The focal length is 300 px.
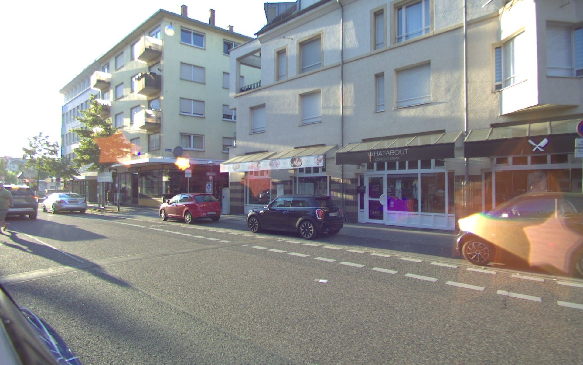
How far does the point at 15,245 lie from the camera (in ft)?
26.3

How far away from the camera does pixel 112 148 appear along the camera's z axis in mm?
23341

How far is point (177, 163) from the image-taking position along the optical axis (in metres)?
24.8

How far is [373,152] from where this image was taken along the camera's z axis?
11.8 metres

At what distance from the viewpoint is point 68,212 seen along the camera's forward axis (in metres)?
20.8

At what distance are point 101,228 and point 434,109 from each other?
44.8 ft

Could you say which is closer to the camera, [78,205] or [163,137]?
[78,205]

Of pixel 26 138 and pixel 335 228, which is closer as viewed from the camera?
pixel 335 228

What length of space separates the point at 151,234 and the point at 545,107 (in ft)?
43.6

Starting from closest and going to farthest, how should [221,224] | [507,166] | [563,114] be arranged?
[563,114]
[507,166]
[221,224]

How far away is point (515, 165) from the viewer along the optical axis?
33.3 ft

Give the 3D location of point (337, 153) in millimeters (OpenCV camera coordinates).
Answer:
(2417, -1297, 14422)

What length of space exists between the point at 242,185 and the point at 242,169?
7.24 ft

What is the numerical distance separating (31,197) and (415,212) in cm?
1839

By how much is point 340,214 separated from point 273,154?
7900mm

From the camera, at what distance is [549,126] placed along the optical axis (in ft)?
30.6

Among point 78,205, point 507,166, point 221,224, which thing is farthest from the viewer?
point 78,205

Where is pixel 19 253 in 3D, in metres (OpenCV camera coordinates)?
(-6.13, 1.61, 6.95)

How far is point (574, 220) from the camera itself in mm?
5657

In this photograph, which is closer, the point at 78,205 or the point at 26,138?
the point at 78,205

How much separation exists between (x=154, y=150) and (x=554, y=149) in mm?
26719

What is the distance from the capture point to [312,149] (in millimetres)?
15430

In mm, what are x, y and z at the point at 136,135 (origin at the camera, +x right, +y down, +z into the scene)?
(-14530, -4276, 29314)
